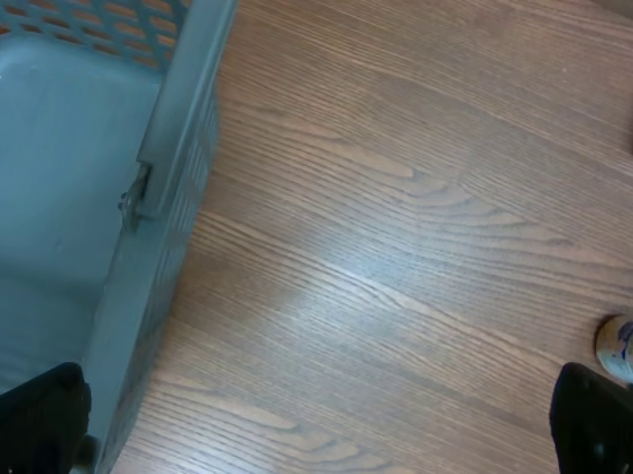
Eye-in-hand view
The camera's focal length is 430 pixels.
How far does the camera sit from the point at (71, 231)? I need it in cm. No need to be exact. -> Approx. 39 centimetres
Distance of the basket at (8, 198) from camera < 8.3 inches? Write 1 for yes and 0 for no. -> 0
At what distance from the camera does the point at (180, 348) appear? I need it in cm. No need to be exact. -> Approx. 42 centimetres
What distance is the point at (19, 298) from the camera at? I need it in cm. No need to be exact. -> Approx. 39 centimetres
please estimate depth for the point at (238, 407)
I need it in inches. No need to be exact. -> Approx. 17 inches
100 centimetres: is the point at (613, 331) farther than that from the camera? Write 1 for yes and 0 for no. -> 0
